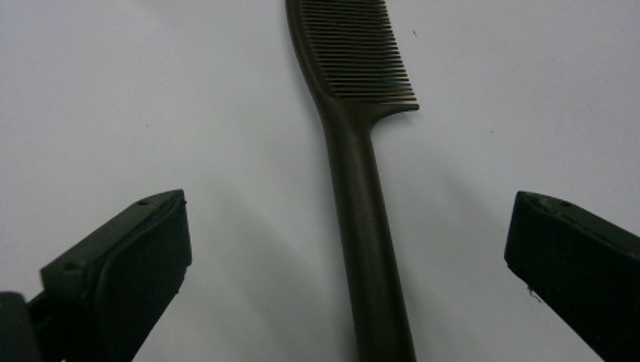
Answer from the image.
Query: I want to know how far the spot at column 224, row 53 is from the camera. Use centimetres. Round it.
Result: 15 cm
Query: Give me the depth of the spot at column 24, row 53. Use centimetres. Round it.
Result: 14 cm
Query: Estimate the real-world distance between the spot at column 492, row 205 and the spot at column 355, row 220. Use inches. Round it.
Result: 3 in
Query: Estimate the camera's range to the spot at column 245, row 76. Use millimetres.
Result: 149 mm
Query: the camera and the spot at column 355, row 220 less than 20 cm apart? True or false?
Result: true
